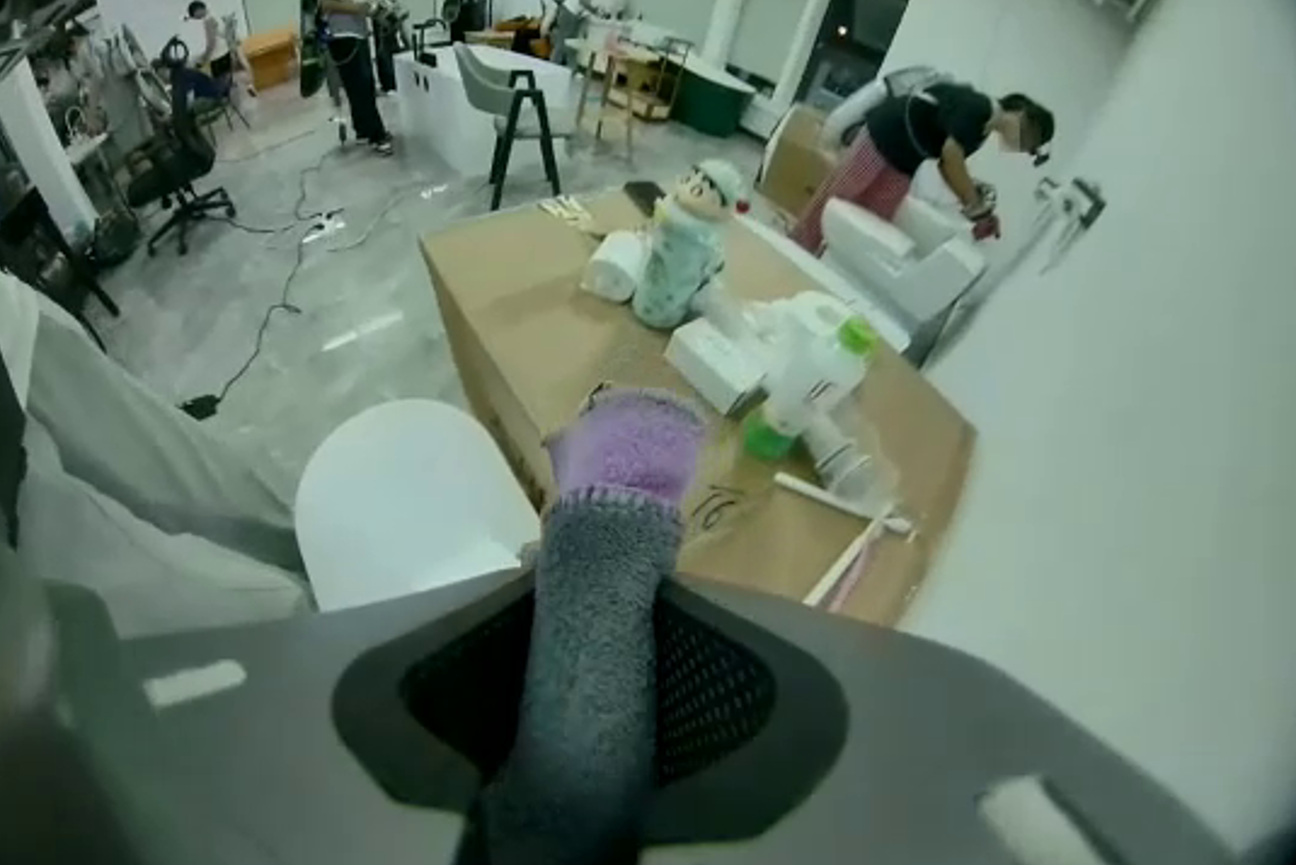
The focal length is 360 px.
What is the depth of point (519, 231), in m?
0.576
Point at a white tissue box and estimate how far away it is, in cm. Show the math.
Location: (725, 374)
Edge pixels: (679, 330), (751, 395)
Size in pixels = √((751 − 679)² + (395 − 330)²) = 97 px
True size ≈ 11.5 cm
Distance from the camera = focal length × true size ÷ size in pixels = 360 × 11.5 ÷ 97 = 42.7 cm
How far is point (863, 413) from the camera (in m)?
0.455
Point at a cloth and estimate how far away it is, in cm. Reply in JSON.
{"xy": [866, 180], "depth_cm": 139.6}
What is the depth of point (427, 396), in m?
1.147
